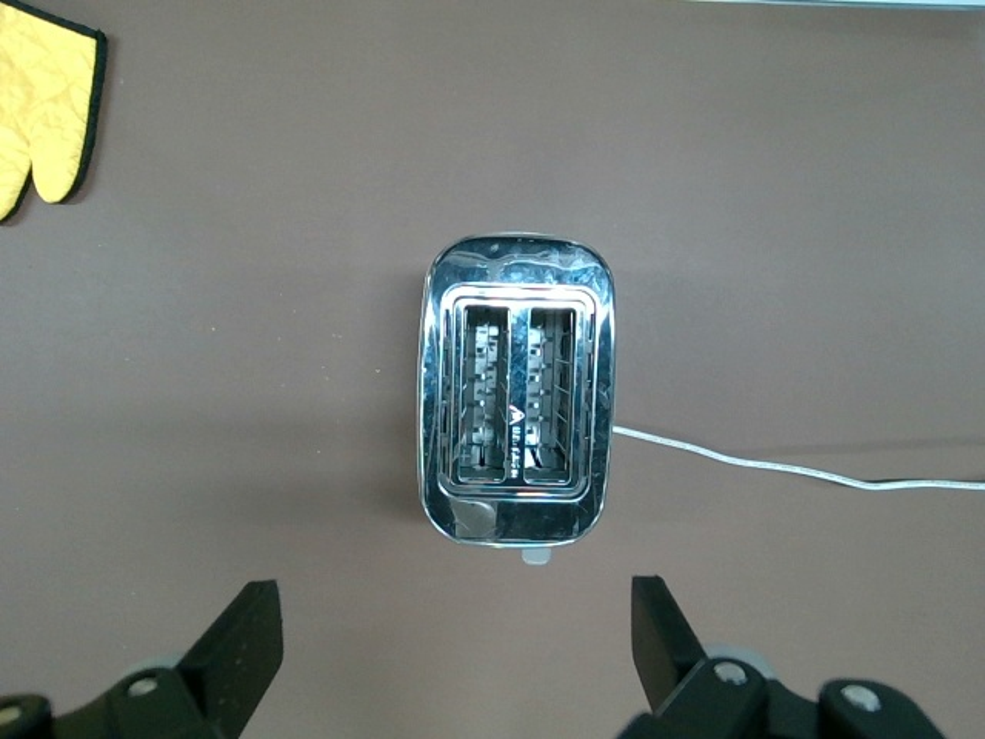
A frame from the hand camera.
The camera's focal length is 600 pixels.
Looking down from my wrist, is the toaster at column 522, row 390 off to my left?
No.
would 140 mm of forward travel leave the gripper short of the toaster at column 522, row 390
Yes.
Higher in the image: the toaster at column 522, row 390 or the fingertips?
The toaster at column 522, row 390.
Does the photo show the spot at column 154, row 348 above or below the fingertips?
Above.
